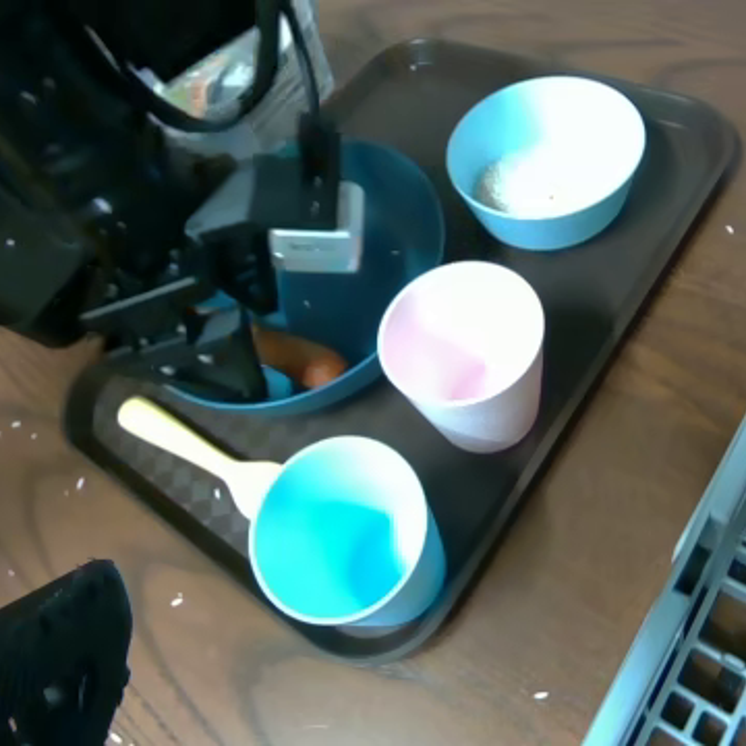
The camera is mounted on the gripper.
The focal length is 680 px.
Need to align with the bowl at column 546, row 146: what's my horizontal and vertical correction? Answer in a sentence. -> The alignment correction needed for the bowl at column 546, row 146 in the gripper's own frame is 6.4cm to the right and 2.1cm up.
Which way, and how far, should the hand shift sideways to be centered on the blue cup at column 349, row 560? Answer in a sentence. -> Lining my fingers up with the blue cup at column 349, row 560 takes a sideways move of 4.9cm to the left.
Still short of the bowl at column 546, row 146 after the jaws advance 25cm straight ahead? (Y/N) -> Y.
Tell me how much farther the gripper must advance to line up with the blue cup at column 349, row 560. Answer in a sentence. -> Counting only the direction the gripper points, the blue cup at column 349, row 560 is ahead of the jaw tips by 19.4cm.
